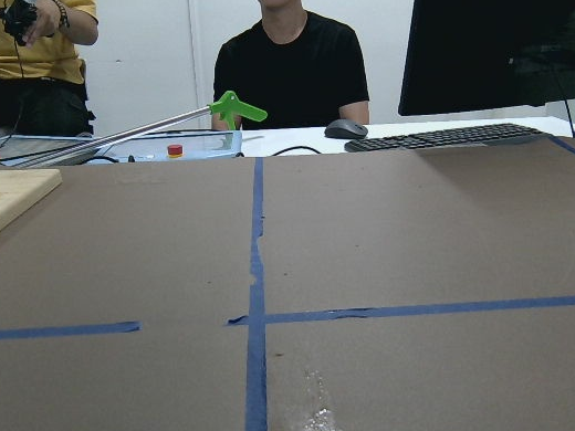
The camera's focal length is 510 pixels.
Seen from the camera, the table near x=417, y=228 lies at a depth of 44.7 cm.
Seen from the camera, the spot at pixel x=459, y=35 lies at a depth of 71.6 cm.
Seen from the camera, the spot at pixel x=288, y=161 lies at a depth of 66.3 cm.
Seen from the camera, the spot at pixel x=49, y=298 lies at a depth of 34.9 cm.
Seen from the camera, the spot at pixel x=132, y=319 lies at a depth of 32.0 cm.
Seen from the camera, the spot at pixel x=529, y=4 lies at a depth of 73.9 cm.
